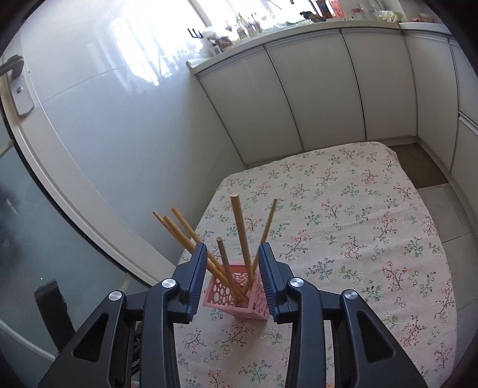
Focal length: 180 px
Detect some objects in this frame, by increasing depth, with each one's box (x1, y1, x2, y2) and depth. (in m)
wooden chopstick: [230, 194, 254, 281]; 0.172 m
wooden chopstick: [153, 212, 249, 304]; 0.245 m
pink plastic basket: [203, 264, 269, 320]; 0.271 m
white cabinet: [266, 30, 365, 151]; 0.664 m
white cabinet: [200, 47, 303, 165]; 0.840 m

